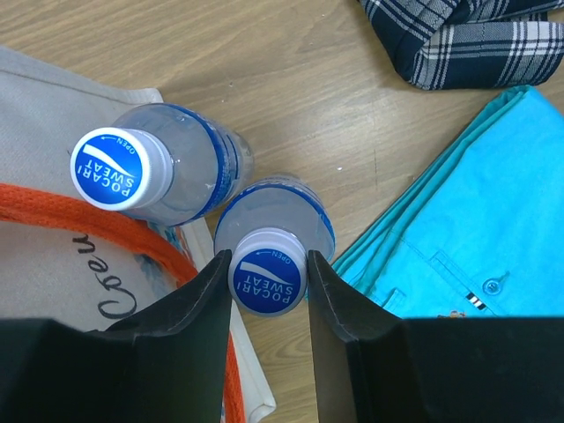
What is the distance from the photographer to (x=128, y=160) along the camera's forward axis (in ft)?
0.394

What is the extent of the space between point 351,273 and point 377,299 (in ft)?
0.113

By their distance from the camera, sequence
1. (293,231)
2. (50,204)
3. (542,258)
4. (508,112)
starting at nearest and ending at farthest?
(50,204) → (293,231) → (508,112) → (542,258)

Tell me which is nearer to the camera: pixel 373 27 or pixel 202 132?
pixel 202 132

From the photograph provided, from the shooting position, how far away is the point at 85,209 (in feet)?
0.450

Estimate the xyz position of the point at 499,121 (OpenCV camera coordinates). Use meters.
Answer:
(0.174, -0.075, 0.278)

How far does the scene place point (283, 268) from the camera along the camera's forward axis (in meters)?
0.130

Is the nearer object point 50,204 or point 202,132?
point 50,204

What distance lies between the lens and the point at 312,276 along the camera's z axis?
11.7 centimetres

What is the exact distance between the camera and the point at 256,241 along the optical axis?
0.132 m

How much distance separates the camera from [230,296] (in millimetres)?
132

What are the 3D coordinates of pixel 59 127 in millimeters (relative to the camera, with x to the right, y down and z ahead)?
(-114, -44, 174)

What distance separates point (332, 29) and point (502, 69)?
14.6cm

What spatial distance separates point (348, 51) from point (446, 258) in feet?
0.671

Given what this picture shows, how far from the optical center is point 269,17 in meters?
0.305

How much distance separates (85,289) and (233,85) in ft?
0.760

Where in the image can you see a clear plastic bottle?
(269, 285)

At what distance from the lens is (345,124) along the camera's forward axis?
1.042 feet
